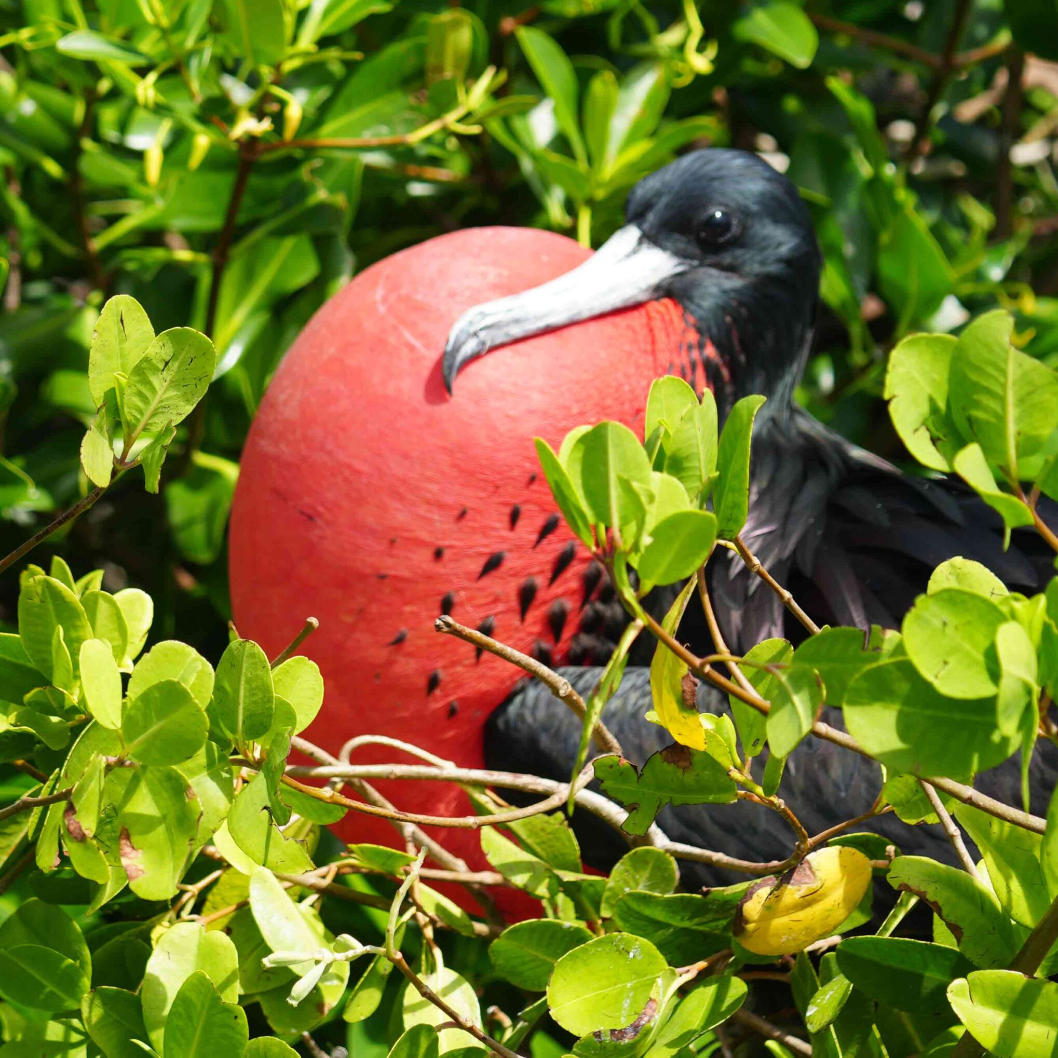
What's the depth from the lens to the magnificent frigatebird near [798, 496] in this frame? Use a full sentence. The range from the camera to the magnificent frigatebird near [798, 496] is 84.1 centimetres.
